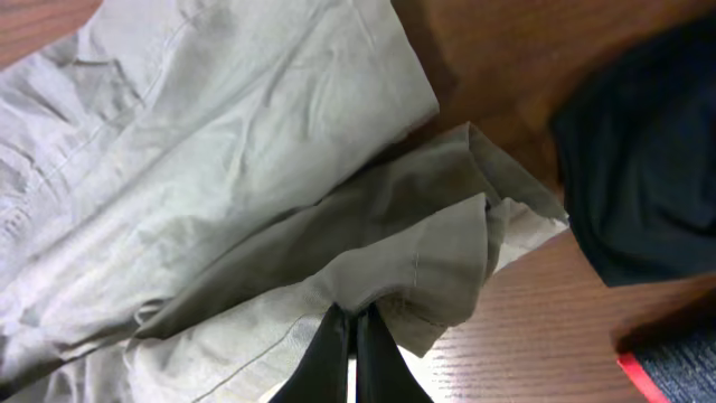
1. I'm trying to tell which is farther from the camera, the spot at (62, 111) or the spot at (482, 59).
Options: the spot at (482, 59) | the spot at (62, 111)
the spot at (62, 111)
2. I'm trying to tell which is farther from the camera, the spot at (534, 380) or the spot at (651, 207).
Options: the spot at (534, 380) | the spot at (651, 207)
the spot at (534, 380)
